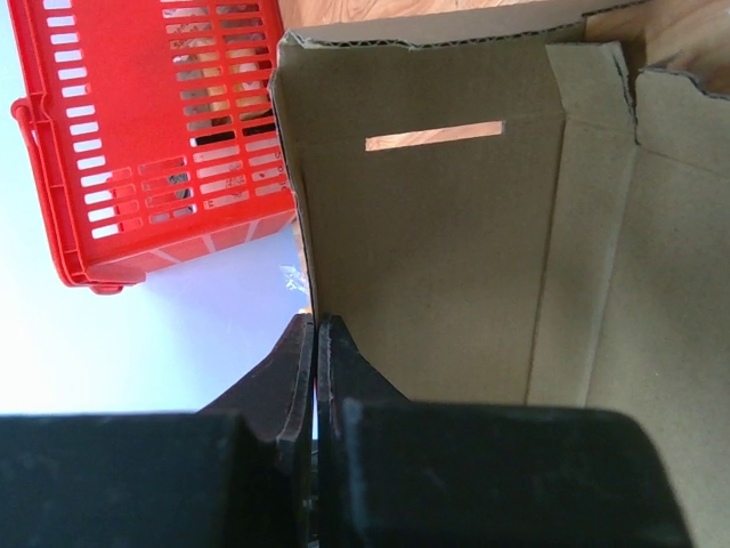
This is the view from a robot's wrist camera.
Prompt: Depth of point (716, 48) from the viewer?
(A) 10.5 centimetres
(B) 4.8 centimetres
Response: (A)

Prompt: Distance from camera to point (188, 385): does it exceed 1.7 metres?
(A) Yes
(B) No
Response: (B)

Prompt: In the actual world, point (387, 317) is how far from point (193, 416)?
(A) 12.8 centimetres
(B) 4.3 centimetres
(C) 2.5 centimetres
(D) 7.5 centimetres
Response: (A)

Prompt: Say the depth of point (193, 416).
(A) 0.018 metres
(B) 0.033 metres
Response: (B)

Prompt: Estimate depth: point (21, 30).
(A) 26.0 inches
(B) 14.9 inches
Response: (B)

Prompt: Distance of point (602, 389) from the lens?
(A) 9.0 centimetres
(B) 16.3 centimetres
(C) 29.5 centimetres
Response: (B)

